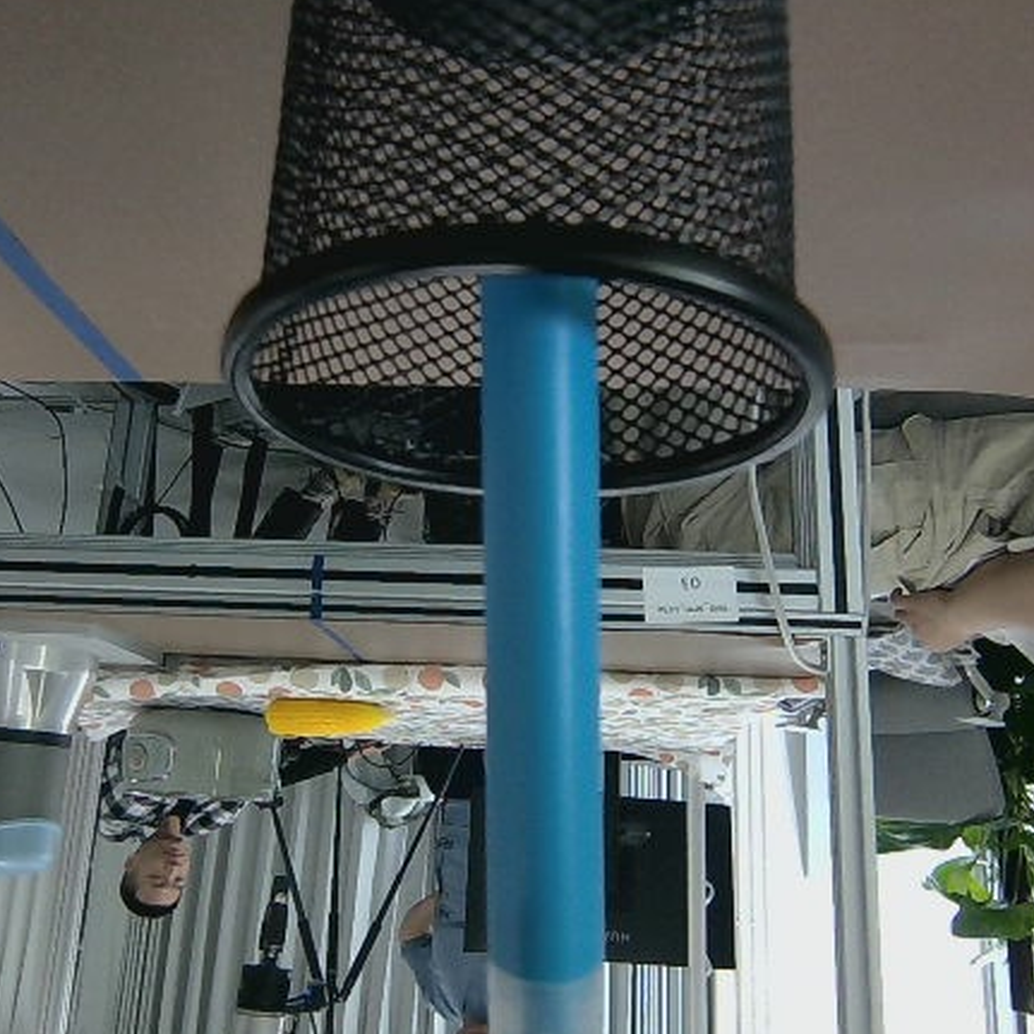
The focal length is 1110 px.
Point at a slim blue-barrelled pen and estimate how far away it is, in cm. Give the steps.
Pixel: (538, 668)
Opposite edges: (488, 688), (598, 686)
Size in the image = sqrt((598 - 488)**2 + (688 - 686)**2) = 110 px
Real size ~ 1.1 cm
Depth = focal length * real size / size in the image = 1110 * 1.1 / 110 = 11.1 cm
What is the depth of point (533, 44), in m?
0.104
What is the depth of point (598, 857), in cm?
11.3
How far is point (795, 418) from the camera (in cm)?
14.2
